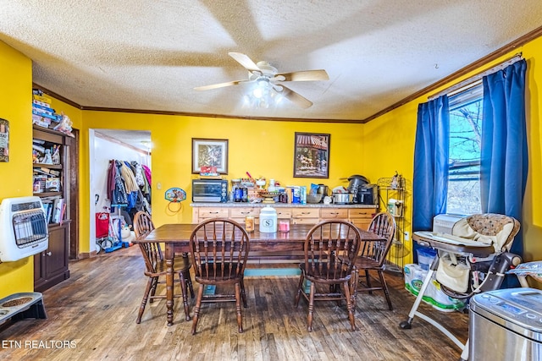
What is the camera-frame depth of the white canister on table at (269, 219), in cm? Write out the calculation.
Edge pixels: (268, 206), (268, 233)
Actual span across the view ~ 26.5 cm
Apparent span = 233 - 206 = 27 px
Focal length ~ 260 px
Depth = focal length * actual span / apparent span = 260 * 26.5 / 27 = 255.2 cm
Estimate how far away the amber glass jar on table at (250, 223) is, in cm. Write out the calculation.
Edge pixels: (249, 215), (250, 232)
Actual span across the view ~ 17.1 cm
Apparent span = sqrt((250 - 249)**2 + (232 - 215)**2) = 17 px
Depth = focal length * actual span / apparent span = 260 * 17.1 / 17 = 261.5 cm
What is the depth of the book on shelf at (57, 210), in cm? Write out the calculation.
Edge pixels: (60, 197), (56, 223)
Actual span across the view ~ 30.3 cm
Apparent span = sqrt((60 - 56)**2 + (223 - 197)**2) = 26 px
Depth = focal length * actual span / apparent span = 260 * 30.3 / 26 = 303.0 cm
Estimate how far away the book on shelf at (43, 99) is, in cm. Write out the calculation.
Edge pixels: (32, 96), (52, 101)
Actual span across the view ~ 21.4 cm
Apparent span = sqrt((52 - 32)**2 + (101 - 96)**2) = 21 px
Depth = focal length * actual span / apparent span = 260 * 21.4 / 21 = 265.0 cm
